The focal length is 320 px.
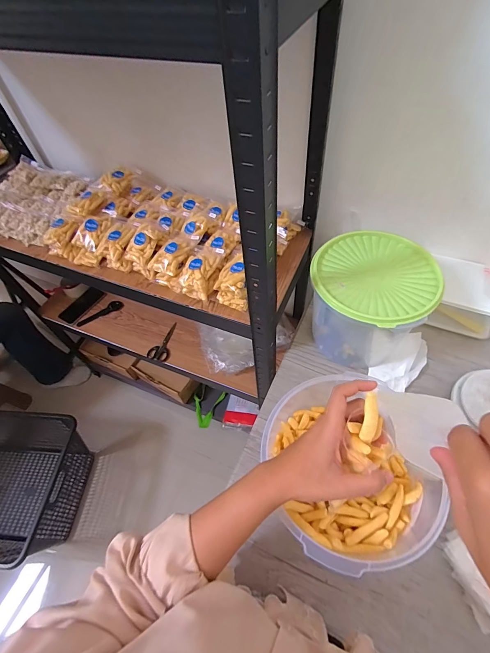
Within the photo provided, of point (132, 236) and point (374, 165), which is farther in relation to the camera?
point (132, 236)

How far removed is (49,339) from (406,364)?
1.437 m

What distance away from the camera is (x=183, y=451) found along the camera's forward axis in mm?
1274

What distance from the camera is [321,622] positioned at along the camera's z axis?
375 mm

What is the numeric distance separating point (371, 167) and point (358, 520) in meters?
0.603

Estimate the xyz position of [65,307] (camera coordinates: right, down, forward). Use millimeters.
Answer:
(-685, -71, 1215)

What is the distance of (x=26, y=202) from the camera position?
0.870 metres

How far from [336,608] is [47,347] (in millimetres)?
1440

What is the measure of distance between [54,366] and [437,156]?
5.307 ft

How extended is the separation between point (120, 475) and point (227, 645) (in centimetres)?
133.4

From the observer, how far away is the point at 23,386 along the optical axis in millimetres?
1565

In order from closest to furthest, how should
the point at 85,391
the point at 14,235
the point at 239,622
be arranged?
1. the point at 239,622
2. the point at 14,235
3. the point at 85,391

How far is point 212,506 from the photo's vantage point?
12.46 inches

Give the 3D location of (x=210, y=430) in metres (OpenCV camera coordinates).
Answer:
(-0.139, 0.421, 1.289)

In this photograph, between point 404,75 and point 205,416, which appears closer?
point 404,75

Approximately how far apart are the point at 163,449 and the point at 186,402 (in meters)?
0.210

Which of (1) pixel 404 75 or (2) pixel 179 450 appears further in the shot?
(2) pixel 179 450

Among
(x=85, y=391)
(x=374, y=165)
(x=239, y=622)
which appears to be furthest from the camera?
(x=85, y=391)

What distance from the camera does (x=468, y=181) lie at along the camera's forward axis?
0.569 meters

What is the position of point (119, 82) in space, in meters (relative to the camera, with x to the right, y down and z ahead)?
(-0.349, -0.678, 0.883)

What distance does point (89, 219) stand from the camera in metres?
0.732

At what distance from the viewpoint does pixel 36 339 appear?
1369 millimetres

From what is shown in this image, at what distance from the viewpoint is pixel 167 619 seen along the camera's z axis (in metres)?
0.255
